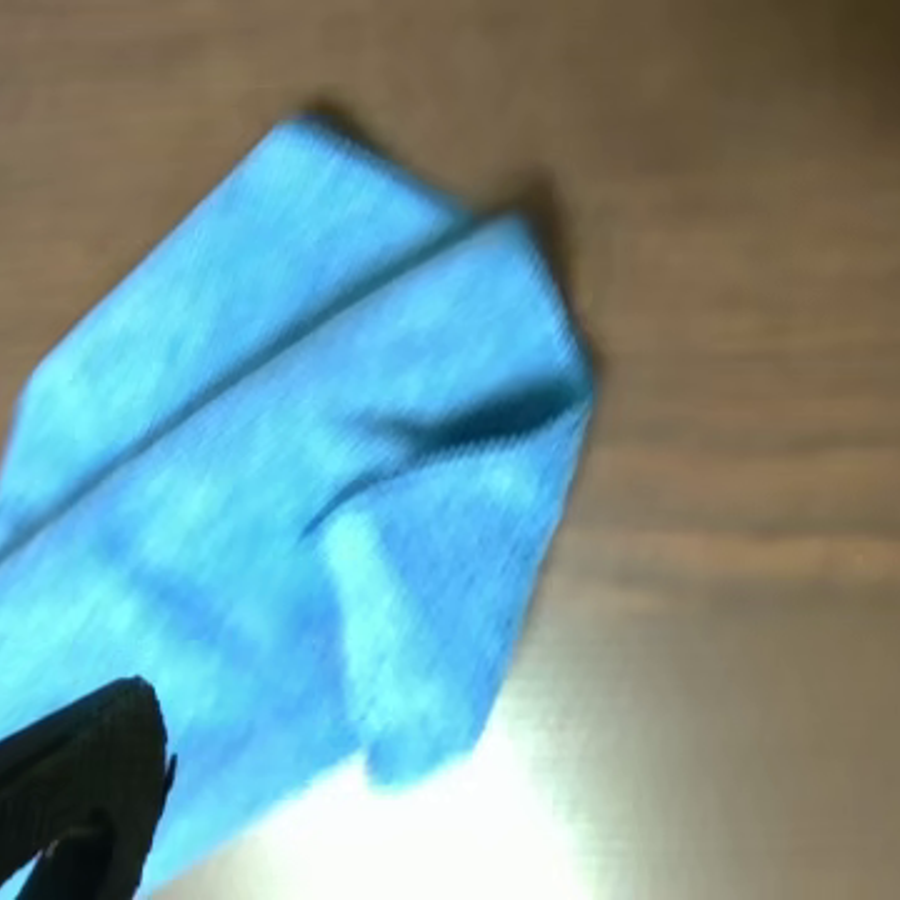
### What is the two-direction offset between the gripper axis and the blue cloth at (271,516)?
85 mm to the left and 52 mm down.

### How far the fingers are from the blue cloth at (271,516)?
177 mm.

